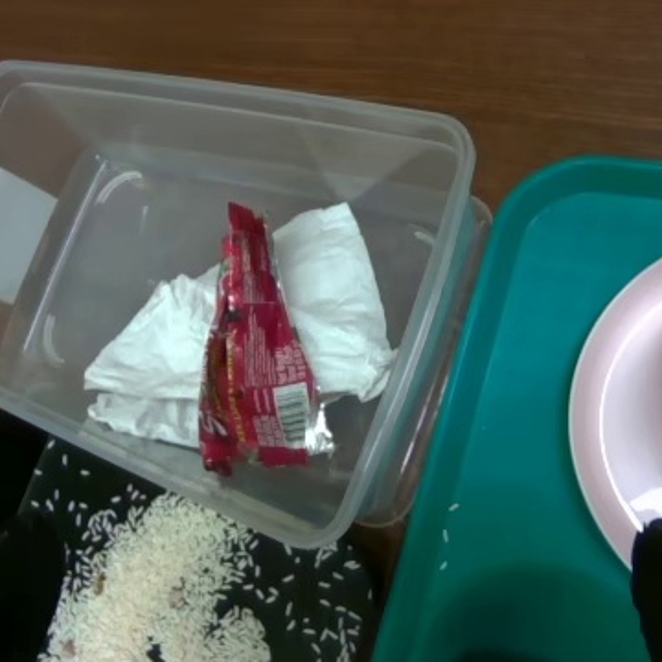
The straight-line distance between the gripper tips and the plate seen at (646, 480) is 0.228 m.
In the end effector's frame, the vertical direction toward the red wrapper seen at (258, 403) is down.
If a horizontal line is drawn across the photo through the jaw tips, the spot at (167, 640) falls below it.
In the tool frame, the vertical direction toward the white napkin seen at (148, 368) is down.
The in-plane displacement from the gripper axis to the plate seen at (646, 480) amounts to 0.137 m to the right and 0.110 m down.
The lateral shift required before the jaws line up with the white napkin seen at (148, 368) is 0.107 m to the left.
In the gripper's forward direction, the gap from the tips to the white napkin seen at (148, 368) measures 0.204 m.
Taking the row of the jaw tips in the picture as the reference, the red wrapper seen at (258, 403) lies above it.
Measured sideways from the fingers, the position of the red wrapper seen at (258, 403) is 0.046 m to the left.
